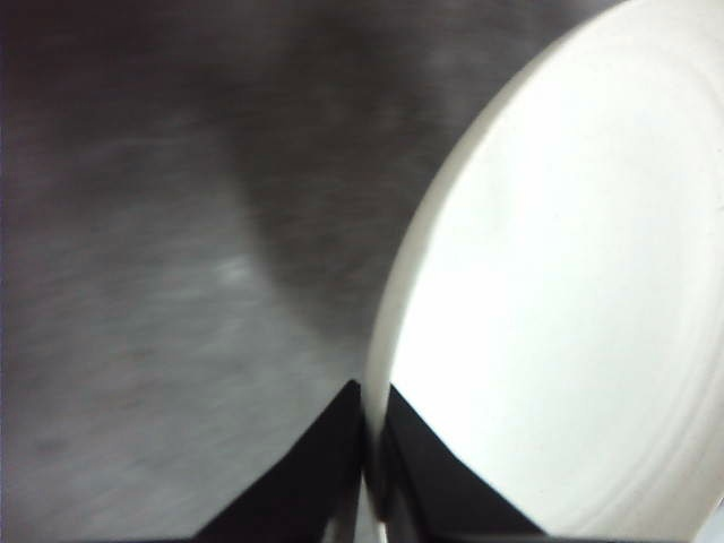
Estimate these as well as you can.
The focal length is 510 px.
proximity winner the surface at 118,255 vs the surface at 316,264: surface at 118,255
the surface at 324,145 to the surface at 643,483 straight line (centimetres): 19.3
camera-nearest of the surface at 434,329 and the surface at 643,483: surface at 434,329
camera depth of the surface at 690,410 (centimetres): 22.5
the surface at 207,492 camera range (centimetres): 21.1
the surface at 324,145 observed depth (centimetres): 21.0
